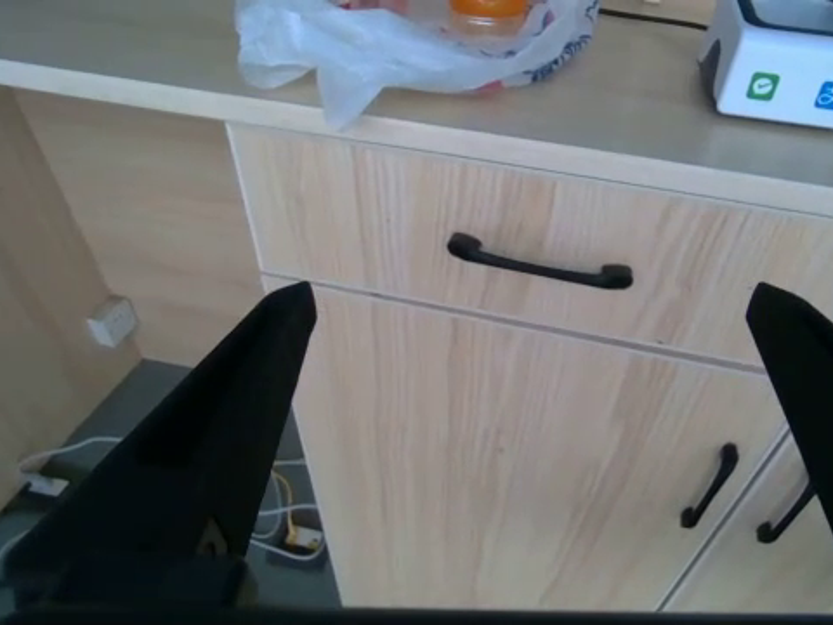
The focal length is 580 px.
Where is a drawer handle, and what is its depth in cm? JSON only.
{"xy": [611, 278], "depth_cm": 40.2}
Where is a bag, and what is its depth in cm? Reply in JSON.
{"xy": [373, 51], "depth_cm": 34.8}
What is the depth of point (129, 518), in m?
0.069
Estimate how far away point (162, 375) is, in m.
1.437
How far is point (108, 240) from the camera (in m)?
1.214
